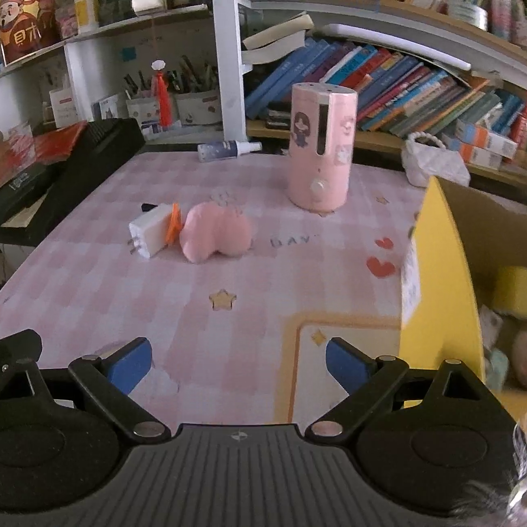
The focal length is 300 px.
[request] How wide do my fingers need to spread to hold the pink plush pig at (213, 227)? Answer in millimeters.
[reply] 77 millimeters
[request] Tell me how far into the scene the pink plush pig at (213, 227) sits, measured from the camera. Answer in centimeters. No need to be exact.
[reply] 32 centimeters
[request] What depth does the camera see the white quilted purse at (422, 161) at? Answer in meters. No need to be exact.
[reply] 0.43 meters
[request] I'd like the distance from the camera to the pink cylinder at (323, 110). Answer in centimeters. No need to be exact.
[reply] 30 centimeters
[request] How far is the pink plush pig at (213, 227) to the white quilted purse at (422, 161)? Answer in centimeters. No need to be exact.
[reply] 39 centimeters
